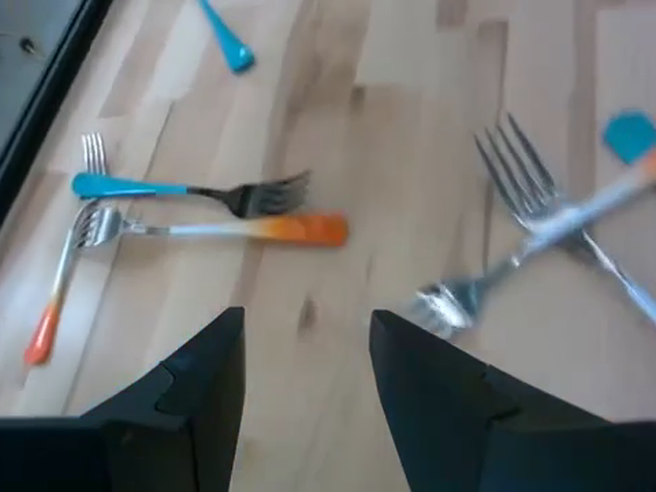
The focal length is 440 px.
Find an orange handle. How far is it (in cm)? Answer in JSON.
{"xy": [38, 349], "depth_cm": 29.3}
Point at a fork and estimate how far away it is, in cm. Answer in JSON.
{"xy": [272, 197], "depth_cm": 27.2}
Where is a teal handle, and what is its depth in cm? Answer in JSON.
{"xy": [90, 185], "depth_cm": 33.3}
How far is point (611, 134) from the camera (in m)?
0.214
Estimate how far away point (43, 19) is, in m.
2.309
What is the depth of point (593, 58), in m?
0.235
